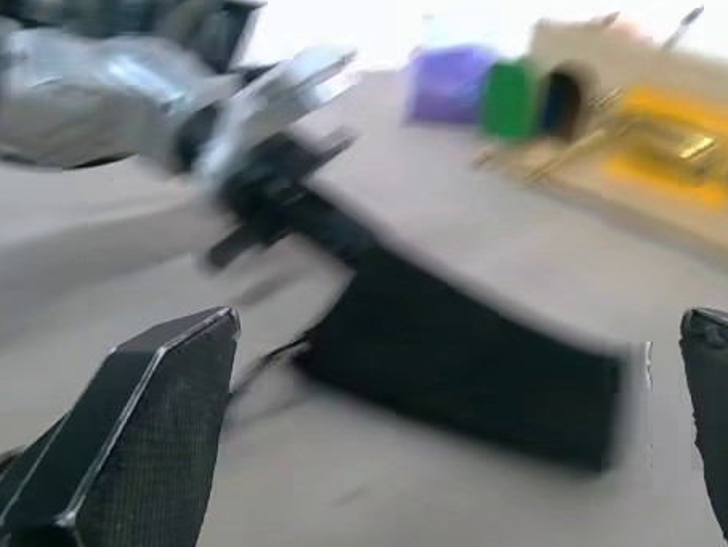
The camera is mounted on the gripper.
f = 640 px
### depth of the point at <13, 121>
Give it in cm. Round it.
29 cm

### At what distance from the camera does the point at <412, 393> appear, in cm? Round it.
28 cm

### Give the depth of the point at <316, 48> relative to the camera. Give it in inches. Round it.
12 in

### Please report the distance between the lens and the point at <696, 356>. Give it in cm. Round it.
9 cm

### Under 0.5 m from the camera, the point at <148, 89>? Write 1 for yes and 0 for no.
1

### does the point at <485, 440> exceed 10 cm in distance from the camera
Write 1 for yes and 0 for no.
1

